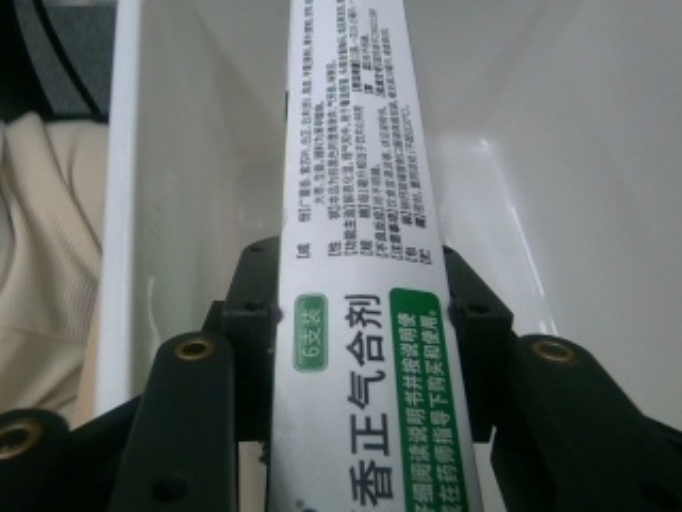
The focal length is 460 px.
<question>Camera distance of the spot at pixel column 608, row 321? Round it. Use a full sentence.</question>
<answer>The spot at pixel column 608, row 321 appears at a camera distance of 21 centimeters.</answer>
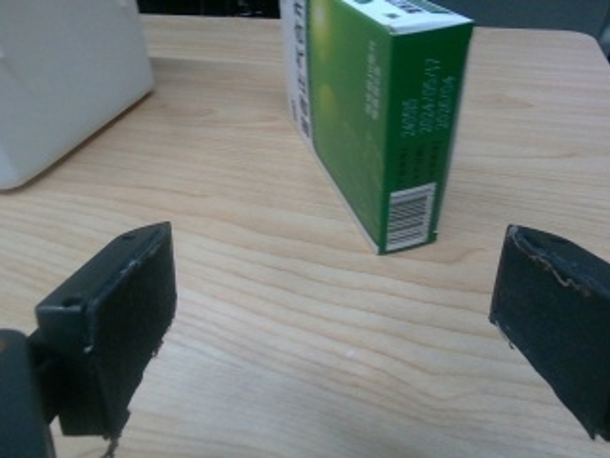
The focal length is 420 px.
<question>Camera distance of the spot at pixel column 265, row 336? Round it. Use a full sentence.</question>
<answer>The spot at pixel column 265, row 336 appears at a camera distance of 15 centimeters.</answer>
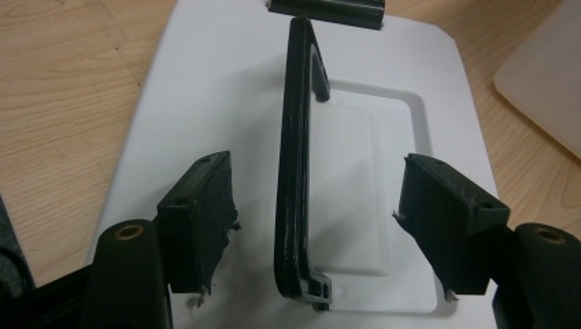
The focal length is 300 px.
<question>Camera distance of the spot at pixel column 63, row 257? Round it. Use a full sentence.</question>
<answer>The spot at pixel column 63, row 257 appears at a camera distance of 13 centimeters.</answer>
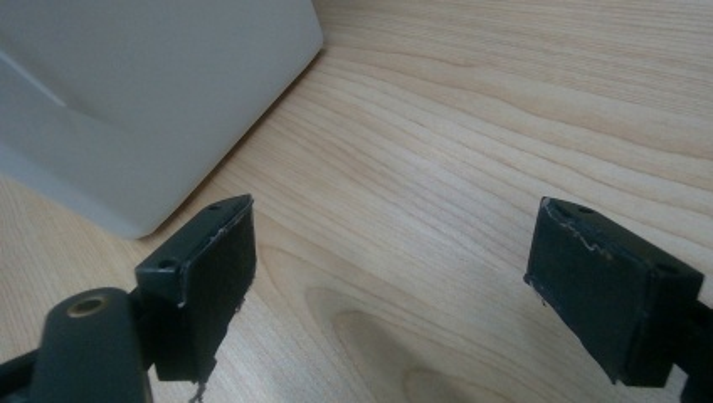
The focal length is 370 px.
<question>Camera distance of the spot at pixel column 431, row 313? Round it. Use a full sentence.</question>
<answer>The spot at pixel column 431, row 313 appears at a camera distance of 12 centimeters.</answer>
